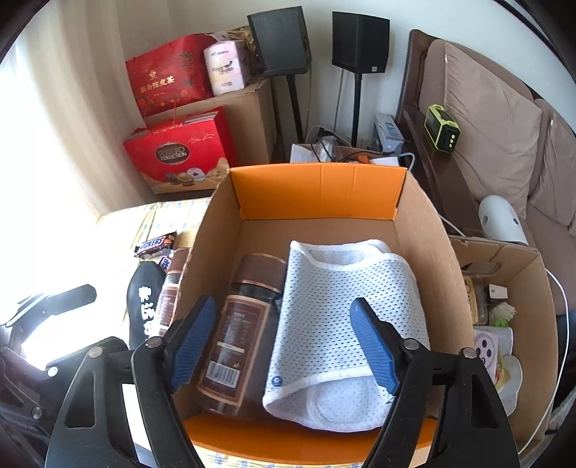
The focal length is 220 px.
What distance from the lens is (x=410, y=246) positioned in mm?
251

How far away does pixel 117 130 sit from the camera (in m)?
0.46

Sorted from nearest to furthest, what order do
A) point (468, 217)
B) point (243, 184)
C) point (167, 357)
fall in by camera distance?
point (167, 357)
point (243, 184)
point (468, 217)

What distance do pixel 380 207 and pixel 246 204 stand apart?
0.627ft

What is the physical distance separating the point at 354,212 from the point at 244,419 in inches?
11.29

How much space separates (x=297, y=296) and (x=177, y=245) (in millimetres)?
227

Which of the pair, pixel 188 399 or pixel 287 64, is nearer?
pixel 188 399

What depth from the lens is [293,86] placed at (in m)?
0.60

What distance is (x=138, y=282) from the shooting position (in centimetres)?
26.5

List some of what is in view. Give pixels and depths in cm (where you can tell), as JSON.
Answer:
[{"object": "box", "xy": [316, 187], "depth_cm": 27.8}, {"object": "mesh cloth", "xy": [345, 323]}]

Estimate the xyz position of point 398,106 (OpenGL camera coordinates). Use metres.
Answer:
(0.477, 0.548, -0.700)

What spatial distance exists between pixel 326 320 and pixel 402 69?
955mm

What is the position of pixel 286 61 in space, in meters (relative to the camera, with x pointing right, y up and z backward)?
(0.012, 0.502, -0.480)

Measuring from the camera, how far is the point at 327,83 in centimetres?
69.9

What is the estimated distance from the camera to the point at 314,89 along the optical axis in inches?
28.74

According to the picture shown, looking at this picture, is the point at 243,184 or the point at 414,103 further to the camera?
the point at 414,103

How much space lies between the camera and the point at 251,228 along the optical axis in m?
0.32

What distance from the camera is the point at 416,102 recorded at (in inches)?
24.82
